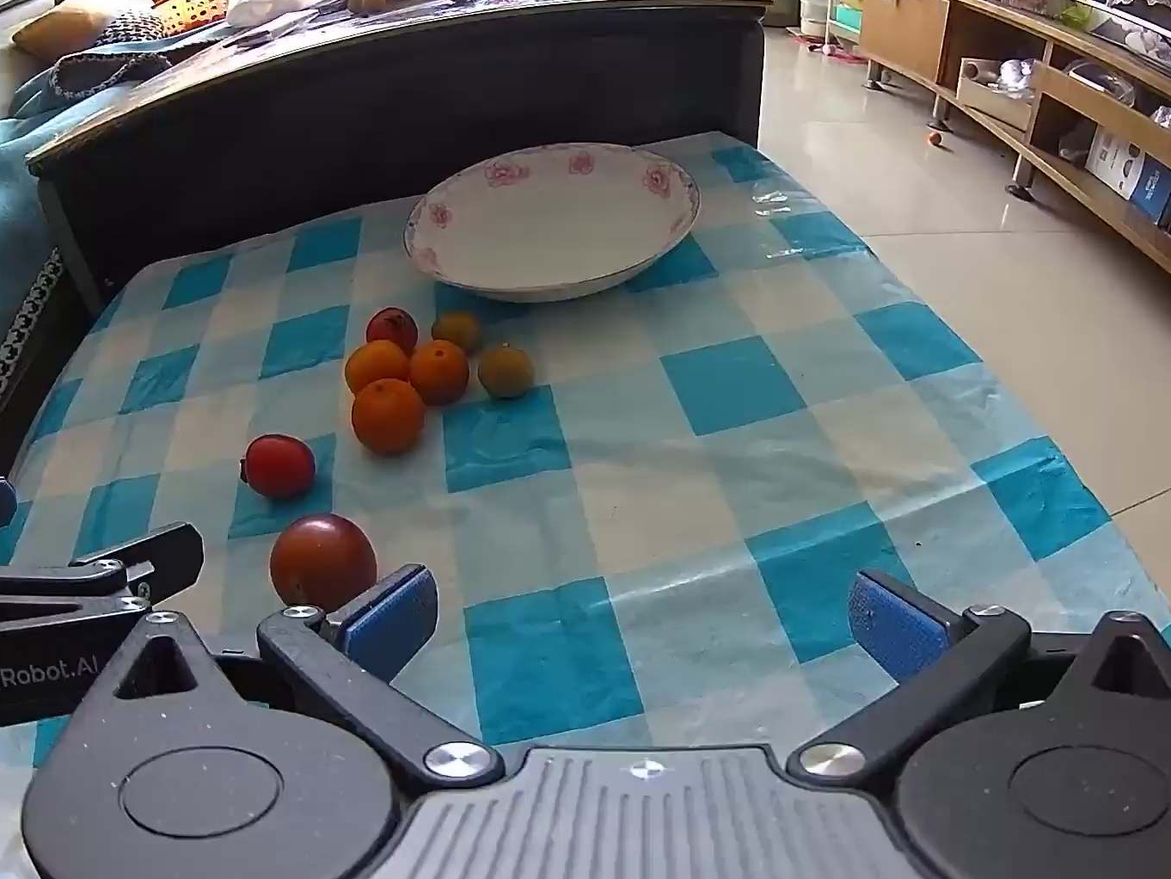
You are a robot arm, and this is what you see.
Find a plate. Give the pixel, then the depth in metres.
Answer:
(554, 225), 0.396 metres
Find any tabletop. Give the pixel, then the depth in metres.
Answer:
(734, 466), 0.267 metres
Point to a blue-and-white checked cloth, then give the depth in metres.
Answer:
(734, 389), 0.300 metres
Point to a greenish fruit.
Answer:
(506, 371)
